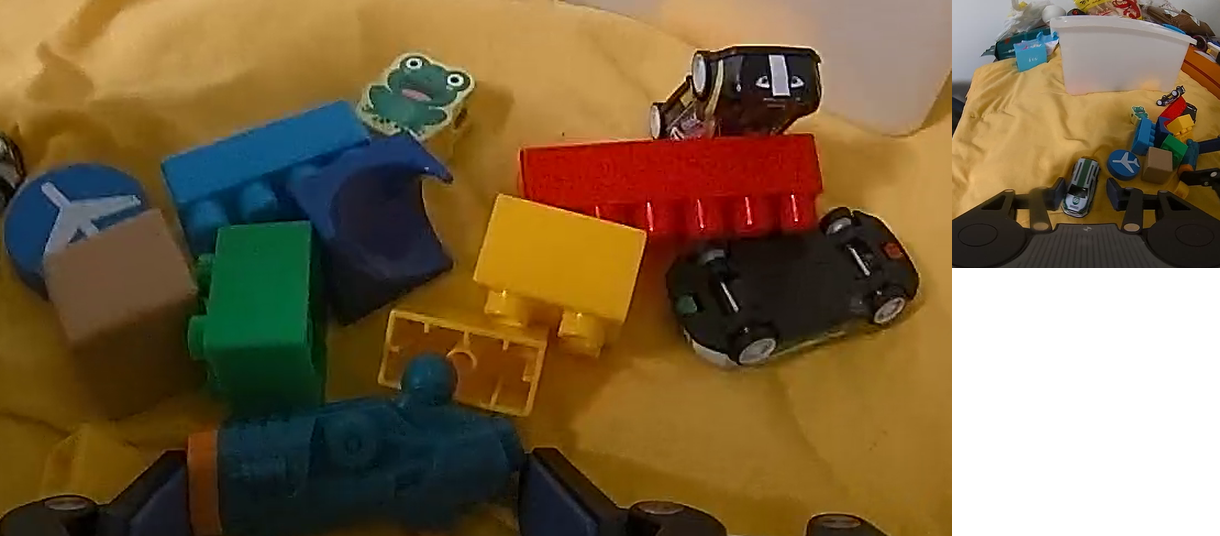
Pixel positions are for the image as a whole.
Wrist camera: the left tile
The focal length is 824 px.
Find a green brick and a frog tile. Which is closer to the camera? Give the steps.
Green brick: at (263, 320), depth ≈ 15.4 cm
Frog tile: at (417, 89), depth ≈ 21.5 cm
Comparison: 15.4 < 21.5
Closer to the camera: green brick
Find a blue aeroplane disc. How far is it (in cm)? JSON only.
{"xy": [76, 210], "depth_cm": 20.1}
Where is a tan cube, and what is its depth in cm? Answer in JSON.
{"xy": [125, 299], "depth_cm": 16.2}
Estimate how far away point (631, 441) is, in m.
0.16
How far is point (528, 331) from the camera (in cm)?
16.1
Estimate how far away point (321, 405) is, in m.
0.16
